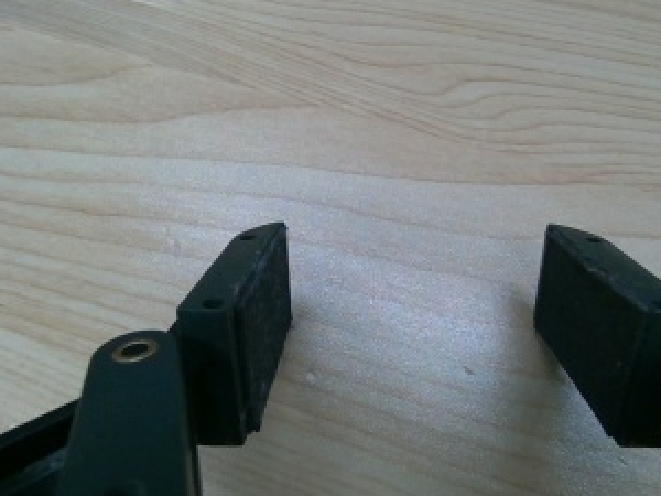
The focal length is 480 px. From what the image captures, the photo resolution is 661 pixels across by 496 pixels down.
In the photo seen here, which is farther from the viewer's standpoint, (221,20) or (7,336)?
(221,20)

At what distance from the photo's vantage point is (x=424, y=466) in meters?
0.10

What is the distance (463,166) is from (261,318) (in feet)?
0.26

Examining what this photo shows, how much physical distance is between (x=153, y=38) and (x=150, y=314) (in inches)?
3.74

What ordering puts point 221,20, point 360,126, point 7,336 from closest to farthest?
1. point 7,336
2. point 360,126
3. point 221,20

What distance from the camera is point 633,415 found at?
0.07m

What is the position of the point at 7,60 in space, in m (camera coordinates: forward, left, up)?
(0.159, 0.100, 0.059)

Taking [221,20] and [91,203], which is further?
[221,20]

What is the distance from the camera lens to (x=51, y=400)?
0.364ft

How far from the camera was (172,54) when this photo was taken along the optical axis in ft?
0.51

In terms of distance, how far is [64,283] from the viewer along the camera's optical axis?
122mm

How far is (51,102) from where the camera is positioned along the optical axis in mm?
149

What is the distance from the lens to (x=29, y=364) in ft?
0.37

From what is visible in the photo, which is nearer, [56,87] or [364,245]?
[364,245]

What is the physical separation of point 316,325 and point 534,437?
0.179 ft

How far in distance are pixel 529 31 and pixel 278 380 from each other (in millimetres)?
135

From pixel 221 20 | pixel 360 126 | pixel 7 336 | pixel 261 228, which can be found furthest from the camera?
pixel 221 20

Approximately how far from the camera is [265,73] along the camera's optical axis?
150 millimetres

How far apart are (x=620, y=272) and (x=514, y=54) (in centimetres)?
10.1

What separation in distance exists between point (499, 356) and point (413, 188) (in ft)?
0.16

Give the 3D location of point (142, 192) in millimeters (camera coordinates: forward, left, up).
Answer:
(133, 50, 15)

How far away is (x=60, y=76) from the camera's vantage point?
0.506 ft

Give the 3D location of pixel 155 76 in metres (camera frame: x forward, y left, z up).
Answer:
(0.152, 0.053, 0.053)
